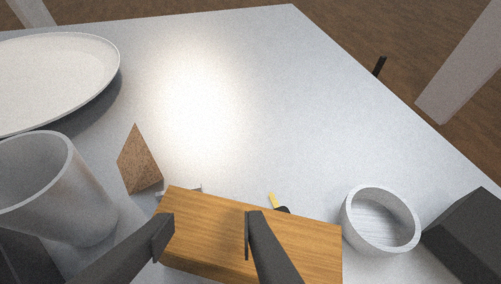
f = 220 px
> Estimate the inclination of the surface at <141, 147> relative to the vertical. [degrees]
40 degrees.
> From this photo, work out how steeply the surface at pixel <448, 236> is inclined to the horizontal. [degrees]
89 degrees.
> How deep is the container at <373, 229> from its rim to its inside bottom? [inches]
0.8in.
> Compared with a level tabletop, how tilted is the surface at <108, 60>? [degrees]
24 degrees.
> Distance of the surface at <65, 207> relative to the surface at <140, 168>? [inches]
3.0in.
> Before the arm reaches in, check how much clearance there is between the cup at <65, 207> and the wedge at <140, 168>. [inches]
0.6in.
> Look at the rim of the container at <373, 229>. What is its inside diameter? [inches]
2.1in.
